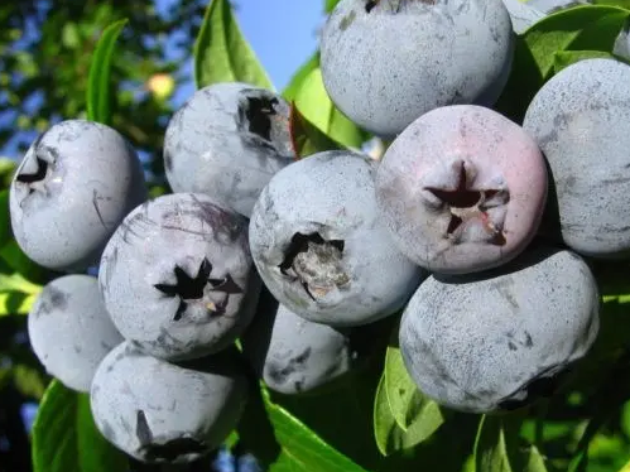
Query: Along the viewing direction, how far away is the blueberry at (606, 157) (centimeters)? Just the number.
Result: 10.7
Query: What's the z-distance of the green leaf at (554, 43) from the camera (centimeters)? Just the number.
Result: 11.9
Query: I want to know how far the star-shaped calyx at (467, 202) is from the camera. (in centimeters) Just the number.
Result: 10.5
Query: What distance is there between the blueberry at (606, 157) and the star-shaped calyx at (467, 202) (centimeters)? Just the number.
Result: 1.2
